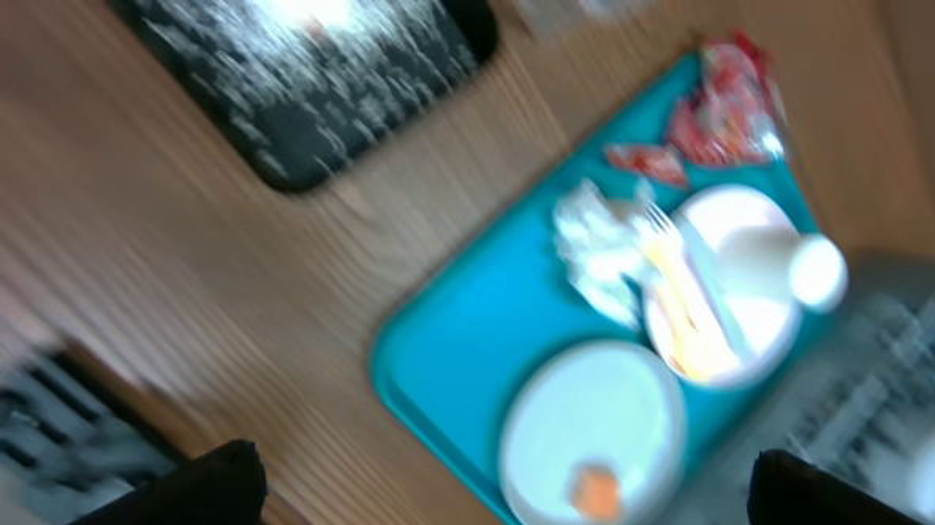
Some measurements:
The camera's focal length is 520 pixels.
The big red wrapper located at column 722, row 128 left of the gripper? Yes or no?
no
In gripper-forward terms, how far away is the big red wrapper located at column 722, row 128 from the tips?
15.0 inches
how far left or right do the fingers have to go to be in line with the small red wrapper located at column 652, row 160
4.7 inches to the right
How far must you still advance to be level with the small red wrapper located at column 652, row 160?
13.9 inches
